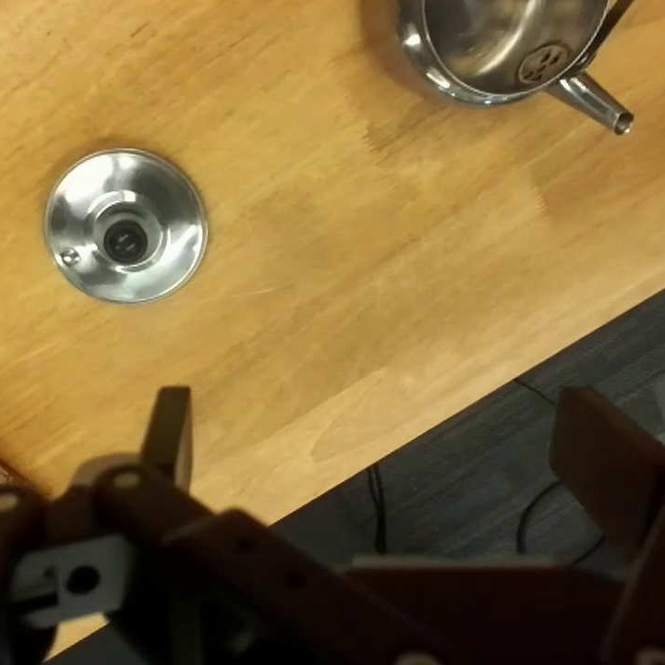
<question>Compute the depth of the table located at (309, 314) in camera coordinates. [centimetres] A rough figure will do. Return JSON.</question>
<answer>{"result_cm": 46}</answer>
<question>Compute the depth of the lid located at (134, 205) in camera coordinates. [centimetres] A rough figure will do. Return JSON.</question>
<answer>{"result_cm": 39}</answer>
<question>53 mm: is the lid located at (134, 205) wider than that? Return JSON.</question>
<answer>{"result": true}</answer>
